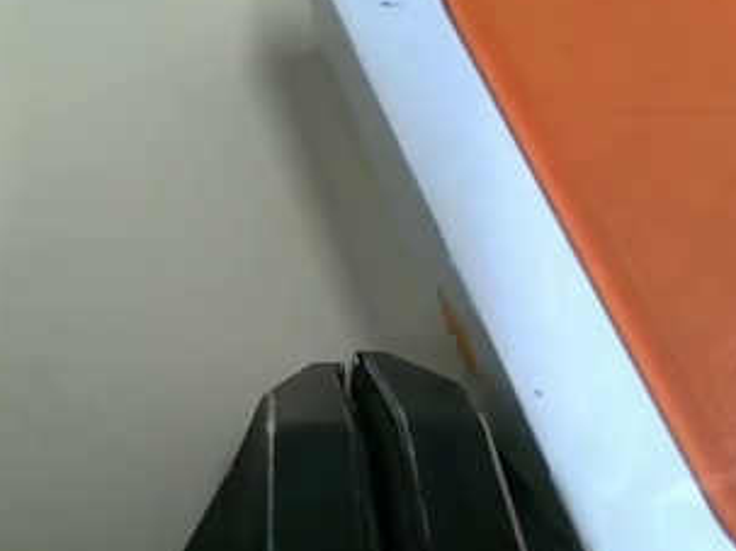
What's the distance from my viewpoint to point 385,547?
6.6 cm
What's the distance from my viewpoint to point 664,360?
8.2 cm
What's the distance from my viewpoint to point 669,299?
8.4 cm
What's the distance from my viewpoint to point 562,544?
6.5 cm
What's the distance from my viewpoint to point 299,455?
6.9 cm
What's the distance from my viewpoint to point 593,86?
9.5 cm
